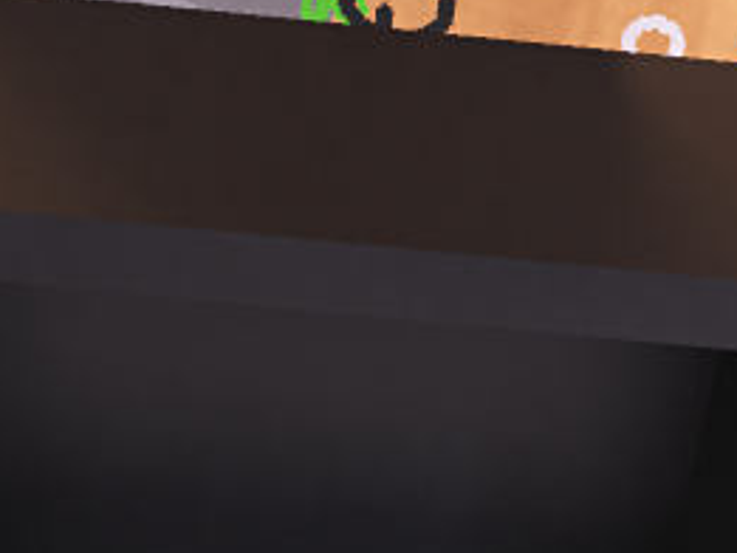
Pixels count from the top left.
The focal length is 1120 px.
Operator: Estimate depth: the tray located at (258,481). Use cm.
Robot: 15.6 centimetres.
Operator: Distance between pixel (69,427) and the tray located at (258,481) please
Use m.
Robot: 0.025 metres.
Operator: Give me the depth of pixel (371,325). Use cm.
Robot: 13.8 centimetres.
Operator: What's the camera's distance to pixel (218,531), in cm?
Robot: 16.3 centimetres.
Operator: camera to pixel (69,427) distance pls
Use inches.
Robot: 6.1 inches.
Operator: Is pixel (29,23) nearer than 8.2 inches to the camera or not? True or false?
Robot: True.
